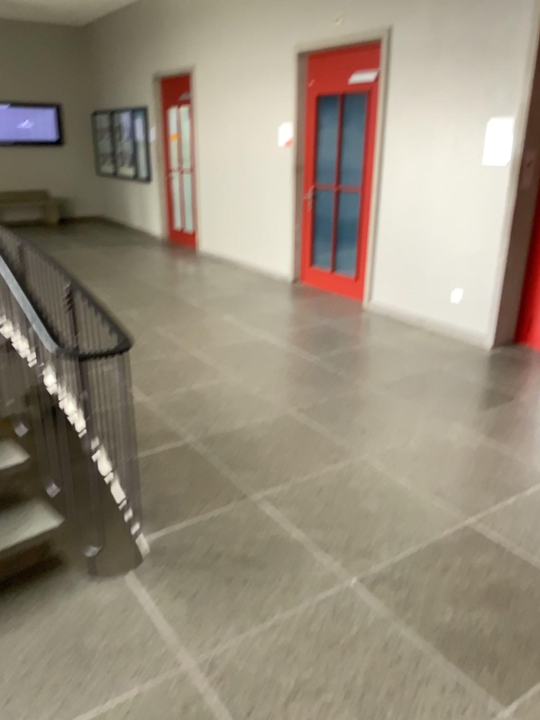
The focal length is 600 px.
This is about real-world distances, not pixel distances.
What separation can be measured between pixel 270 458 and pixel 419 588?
1.12 meters

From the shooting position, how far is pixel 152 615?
2096mm

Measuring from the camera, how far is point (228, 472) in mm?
3029

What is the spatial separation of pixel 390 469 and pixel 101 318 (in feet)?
5.38

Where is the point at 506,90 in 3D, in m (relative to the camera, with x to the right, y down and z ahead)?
(1.71, -1.88, 4.28)

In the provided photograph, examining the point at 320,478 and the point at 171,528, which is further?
the point at 320,478

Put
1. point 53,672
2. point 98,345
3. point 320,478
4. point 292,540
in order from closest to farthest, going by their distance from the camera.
1. point 53,672
2. point 292,540
3. point 98,345
4. point 320,478

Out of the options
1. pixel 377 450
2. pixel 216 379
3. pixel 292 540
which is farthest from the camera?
pixel 216 379

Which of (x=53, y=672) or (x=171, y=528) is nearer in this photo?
(x=53, y=672)

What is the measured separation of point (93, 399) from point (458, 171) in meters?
3.41

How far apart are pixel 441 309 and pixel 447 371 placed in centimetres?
82

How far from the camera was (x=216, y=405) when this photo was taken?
3.80m

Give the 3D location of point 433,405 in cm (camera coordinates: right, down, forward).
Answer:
(105, 34, 382)

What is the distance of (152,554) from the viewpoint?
7.99 ft

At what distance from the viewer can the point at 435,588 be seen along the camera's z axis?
2.26 meters

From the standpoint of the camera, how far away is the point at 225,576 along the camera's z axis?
229 centimetres

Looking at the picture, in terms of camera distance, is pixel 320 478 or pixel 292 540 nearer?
pixel 292 540

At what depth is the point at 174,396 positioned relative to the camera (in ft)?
12.8

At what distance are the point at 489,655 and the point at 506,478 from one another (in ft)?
3.74

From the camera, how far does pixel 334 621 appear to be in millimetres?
2096

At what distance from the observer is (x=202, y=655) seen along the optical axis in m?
1.93

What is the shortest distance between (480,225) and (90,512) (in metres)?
3.67

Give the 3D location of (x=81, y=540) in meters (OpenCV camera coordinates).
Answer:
(-0.70, 0.71, 2.24)
